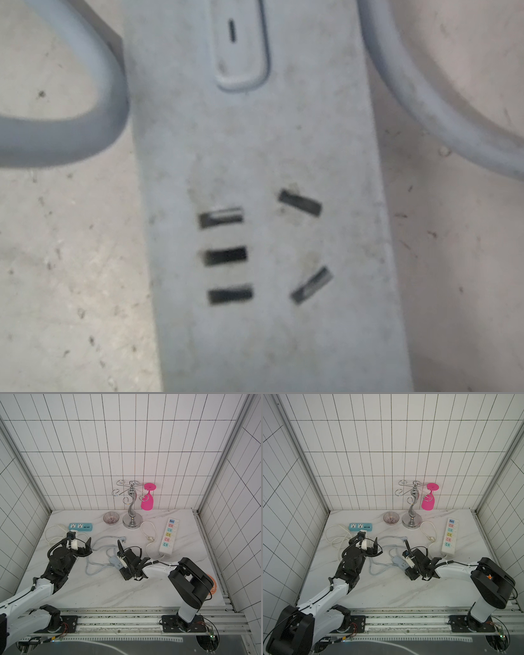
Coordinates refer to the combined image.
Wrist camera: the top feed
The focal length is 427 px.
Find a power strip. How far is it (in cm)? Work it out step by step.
Pixel: (253, 150)
Edges: (145, 226), (384, 196)
Size in the image = √((384 − 145)² + (226 − 196)²) = 241 px
True size ≈ 4.5 cm
Depth = focal length × true size ÷ size in the image = 427 × 4.5 ÷ 241 = 8.0 cm
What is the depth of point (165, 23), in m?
0.080
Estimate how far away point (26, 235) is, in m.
0.106
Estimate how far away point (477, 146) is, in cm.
9.1
